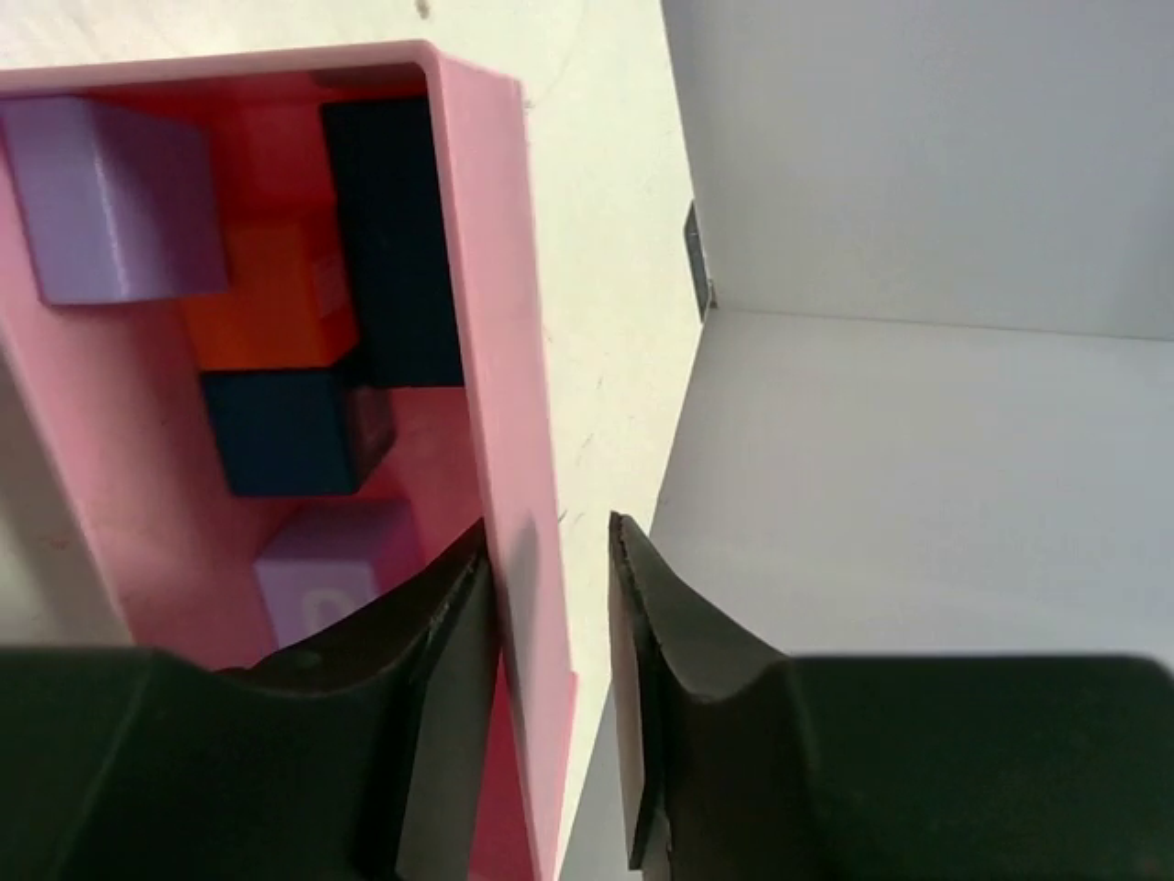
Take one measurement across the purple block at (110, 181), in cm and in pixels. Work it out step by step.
Real size: about 2.9 cm
Edges: (101, 104), (126, 301)
Size in the image = sqrt((126 - 101)^2 + (301 - 104)^2) = 199 px
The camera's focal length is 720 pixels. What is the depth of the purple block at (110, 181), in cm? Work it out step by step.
Distance = focal length * real size / size in the image = 720 * 2.9 / 199 = 10.5 cm
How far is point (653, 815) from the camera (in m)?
0.062
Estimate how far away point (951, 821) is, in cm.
2.9
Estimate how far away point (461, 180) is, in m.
0.101
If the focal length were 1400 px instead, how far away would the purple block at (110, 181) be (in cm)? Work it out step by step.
Distance = focal length * real size / size in the image = 1400 * 2.9 / 199 = 20.4 cm
